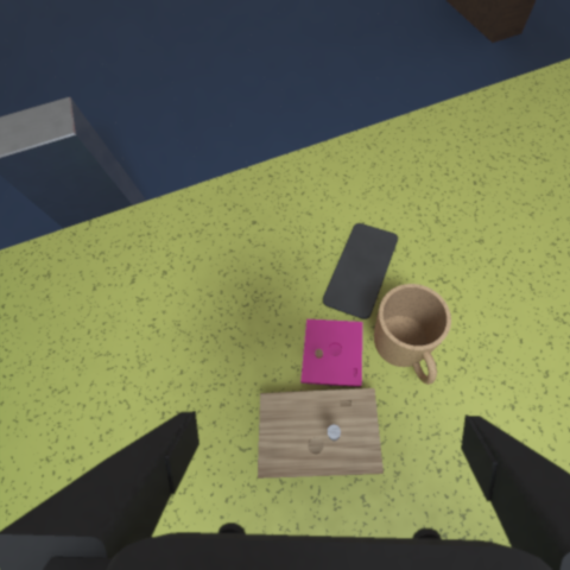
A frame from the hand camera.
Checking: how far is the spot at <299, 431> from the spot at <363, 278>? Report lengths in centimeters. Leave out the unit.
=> 24
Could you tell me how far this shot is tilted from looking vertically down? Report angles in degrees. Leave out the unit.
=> 27
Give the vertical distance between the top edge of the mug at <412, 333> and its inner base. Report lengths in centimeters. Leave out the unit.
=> 9
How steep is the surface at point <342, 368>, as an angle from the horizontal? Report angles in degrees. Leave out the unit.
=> 0
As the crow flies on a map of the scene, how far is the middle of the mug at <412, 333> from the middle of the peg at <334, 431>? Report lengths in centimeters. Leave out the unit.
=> 16
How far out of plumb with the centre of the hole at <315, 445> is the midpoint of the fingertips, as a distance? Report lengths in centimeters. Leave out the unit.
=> 2
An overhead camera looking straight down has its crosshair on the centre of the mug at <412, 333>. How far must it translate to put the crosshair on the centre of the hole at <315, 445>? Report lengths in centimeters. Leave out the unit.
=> 18
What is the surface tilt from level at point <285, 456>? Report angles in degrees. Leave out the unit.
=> 0
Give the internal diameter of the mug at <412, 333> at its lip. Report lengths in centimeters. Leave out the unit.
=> 7
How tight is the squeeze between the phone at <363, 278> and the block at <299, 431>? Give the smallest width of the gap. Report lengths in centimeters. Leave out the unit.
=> 10
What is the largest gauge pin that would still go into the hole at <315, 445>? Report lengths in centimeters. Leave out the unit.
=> 2
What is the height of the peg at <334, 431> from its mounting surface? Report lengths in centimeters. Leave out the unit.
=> 6
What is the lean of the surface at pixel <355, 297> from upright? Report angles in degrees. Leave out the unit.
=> 90
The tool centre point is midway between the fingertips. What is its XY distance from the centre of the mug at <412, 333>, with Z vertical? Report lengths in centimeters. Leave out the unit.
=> 17
